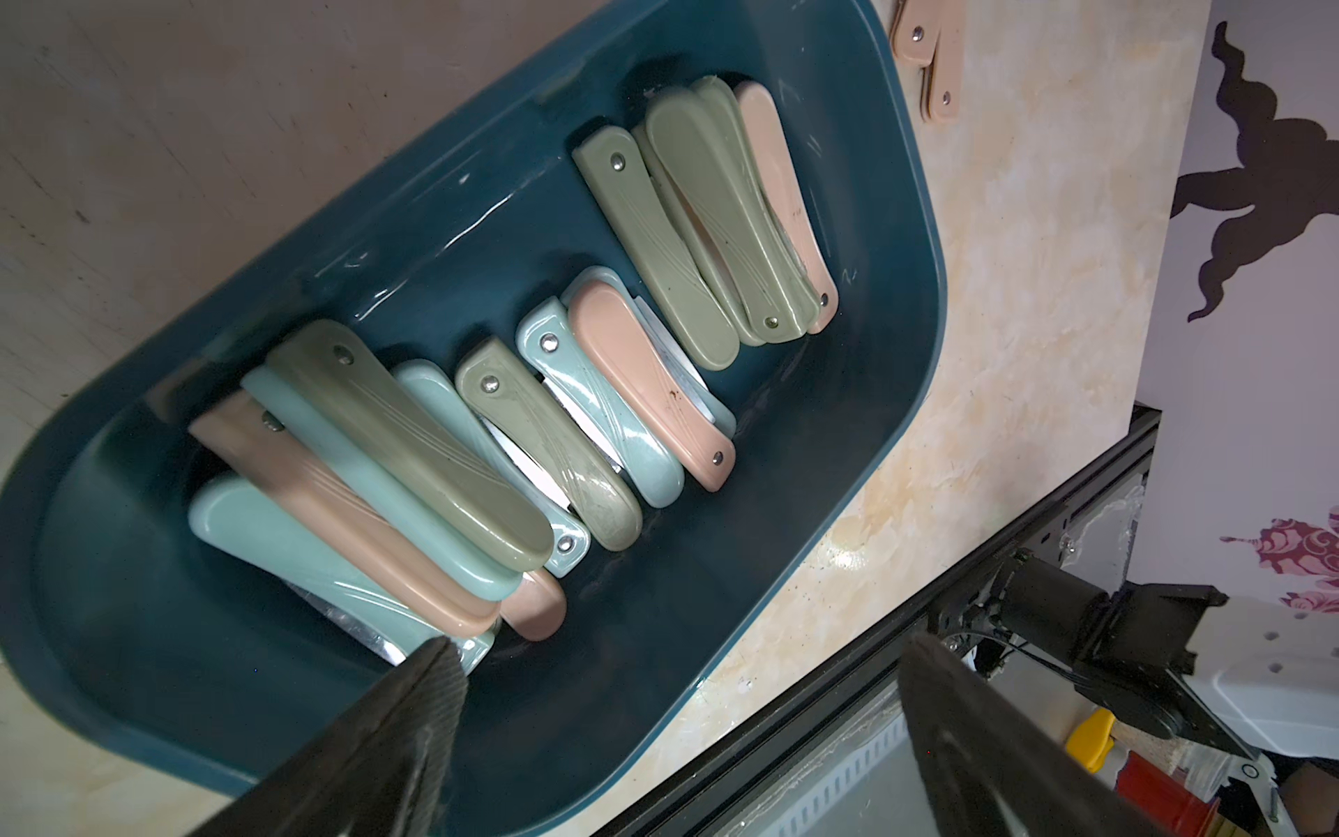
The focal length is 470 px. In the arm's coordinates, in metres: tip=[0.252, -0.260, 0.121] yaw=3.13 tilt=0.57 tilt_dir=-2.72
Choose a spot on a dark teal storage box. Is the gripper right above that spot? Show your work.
Dark teal storage box: pixel (174, 655)
Going straight down, the gripper lands at: (547, 498)
Gap right in the picture ~ -0.091 m
Gap up in the picture ~ -0.003 m
Picture right, in the arm's axes = (cos(yaw), sin(yaw)) = (cos(3.13), sin(3.13)) = (-1.000, 0.012)
Picture up, in the arm's axes = (-sin(yaw), cos(yaw)) = (-0.012, -1.000)
Move = gap right * picture right + gap up * picture up = -0.091 * (-1.000, 0.012) + (-0.003) * (-0.012, -1.000) = (0.091, 0.002) m
Goal = tip + move = (0.252, -0.260) + (0.091, 0.002) = (0.343, -0.258) m
Distance to move = sqrt(0.091**2 + 0.002**2) = 0.091 m
Lined up (within 0.02 m)? 0.091 >= 0.02, so no
